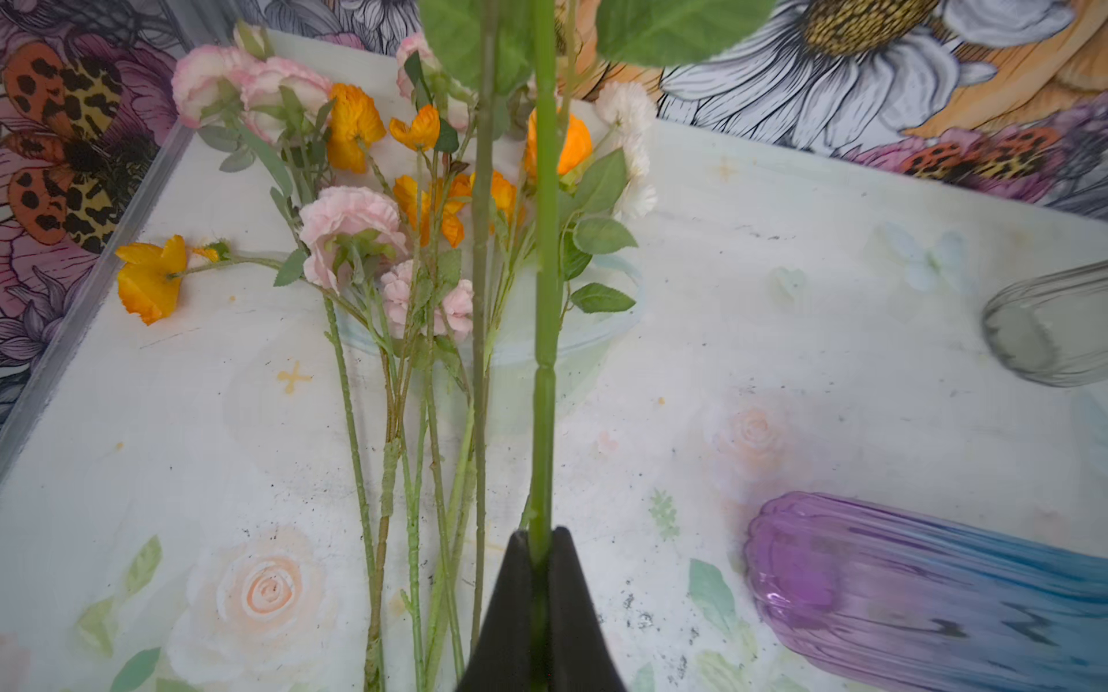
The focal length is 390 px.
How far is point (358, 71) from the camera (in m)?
0.412
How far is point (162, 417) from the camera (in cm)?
27.7
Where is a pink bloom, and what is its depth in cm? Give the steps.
Position in the image: (213, 63)
Edge pixels: (176, 105), (237, 48)
Span in the image = √((237 - 176)² + (105 - 48)²) = 83 px
Actual span ≈ 6.6 cm
Depth = focal length × actual span / span in the image = 390 × 6.6 / 83 = 31.0 cm
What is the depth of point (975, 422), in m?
0.373
